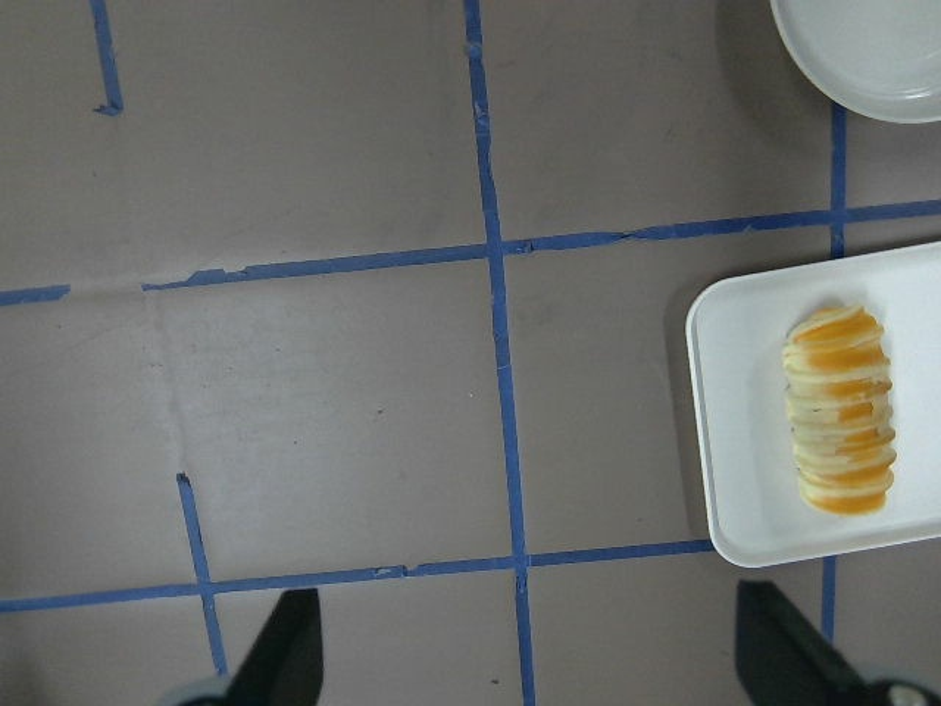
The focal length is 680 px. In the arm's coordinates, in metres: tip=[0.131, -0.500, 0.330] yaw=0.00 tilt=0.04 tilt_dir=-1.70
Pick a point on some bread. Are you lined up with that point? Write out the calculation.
Bread: at (834, 359)
Where the gripper would land: (493, 365)
Offset right in the picture ~ 0.223 m
Offset up in the picture ~ 0.006 m
Picture right, in the arm's axes = (cos(yaw), sin(yaw)) = (cos(0.00), sin(0.00)) = (1.000, 0.000)
Picture up, in the arm's axes = (-sin(yaw), cos(yaw)) = (0.000, 1.000)
Move = offset right * picture right + offset up * picture up = 0.223 * (1.000, 0.000) + 0.006 * (0.000, 1.000) = (0.223, 0.006) m
Goal = tip + move = (0.131, -0.500) + (0.223, 0.006) = (0.354, -0.494) m
Length of the move = sqrt(0.223**2 + 0.006**2) = 0.223 m
Lined up (within 0.02 m)? 0.223 >= 0.02, so no
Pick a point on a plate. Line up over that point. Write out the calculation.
Plate: at (740, 319)
Where the gripper would land: (493, 365)
Offset right in the picture ~ 0.173 m
Offset up in the picture ~ 0.030 m
Picture right, in the arm's axes = (cos(yaw), sin(yaw)) = (cos(0.00), sin(0.00)) = (1.000, 0.000)
Picture up, in the arm's axes = (-sin(yaw), cos(yaw)) = (0.000, 1.000)
Move = offset right * picture right + offset up * picture up = 0.173 * (1.000, 0.000) + 0.030 * (0.000, 1.000) = (0.173, 0.030) m
Goal = tip + move = (0.131, -0.500) + (0.173, 0.030) = (0.304, -0.470) m
Length of the move = sqrt(0.173**2 + 0.030**2) = 0.176 m
Lined up before the move (within 0.02 m)? 0.176 >= 0.02, so no
